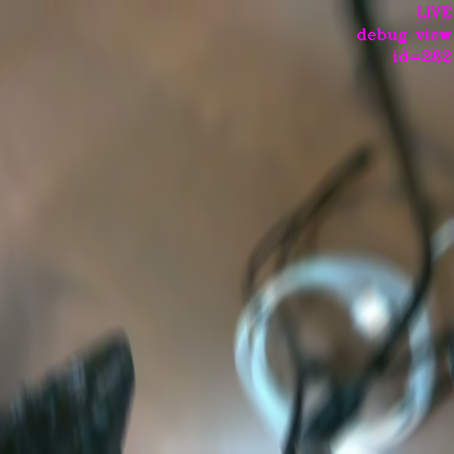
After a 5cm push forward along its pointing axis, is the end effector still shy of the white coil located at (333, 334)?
Yes
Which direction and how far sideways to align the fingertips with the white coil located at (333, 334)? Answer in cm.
3.0cm to the right
